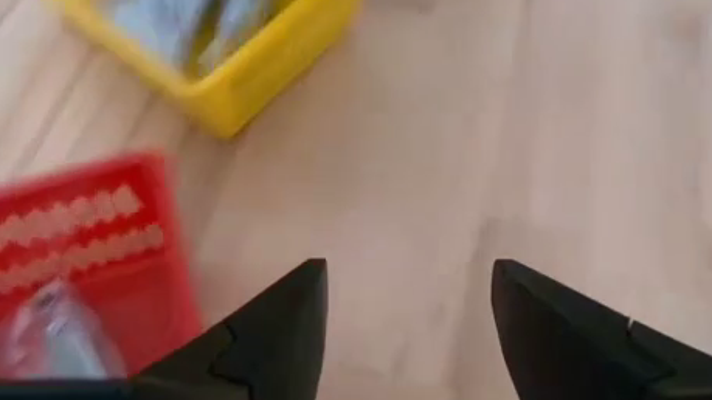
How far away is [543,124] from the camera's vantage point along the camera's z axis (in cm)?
22.8

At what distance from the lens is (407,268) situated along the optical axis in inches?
7.91

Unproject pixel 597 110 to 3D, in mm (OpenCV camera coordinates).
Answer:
(113, -42, 231)

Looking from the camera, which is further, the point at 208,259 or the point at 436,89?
the point at 436,89

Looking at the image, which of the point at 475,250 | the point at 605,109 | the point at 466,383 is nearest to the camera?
the point at 466,383

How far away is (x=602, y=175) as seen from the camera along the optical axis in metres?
0.217

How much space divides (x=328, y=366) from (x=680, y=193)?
16.7cm

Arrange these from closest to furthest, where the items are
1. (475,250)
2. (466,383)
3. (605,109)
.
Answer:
(466,383)
(475,250)
(605,109)

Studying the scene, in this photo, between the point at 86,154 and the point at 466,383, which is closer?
the point at 466,383

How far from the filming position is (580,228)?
208 mm

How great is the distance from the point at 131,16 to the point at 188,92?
6.3 cm

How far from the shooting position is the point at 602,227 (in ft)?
0.682

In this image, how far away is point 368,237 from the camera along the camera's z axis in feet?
0.677

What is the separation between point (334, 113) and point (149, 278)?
105mm

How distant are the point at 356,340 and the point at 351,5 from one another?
0.480 ft

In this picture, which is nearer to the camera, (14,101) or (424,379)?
(424,379)

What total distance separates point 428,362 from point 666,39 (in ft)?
0.664

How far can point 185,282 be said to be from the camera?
0.156 m

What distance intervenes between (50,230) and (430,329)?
13.9cm

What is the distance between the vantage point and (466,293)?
0.646 ft

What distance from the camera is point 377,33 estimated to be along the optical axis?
250 mm

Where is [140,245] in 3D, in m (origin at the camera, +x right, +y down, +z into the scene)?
(-0.082, 0.017, 0.192)

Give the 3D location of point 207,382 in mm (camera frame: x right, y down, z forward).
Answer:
(-17, 21, 59)
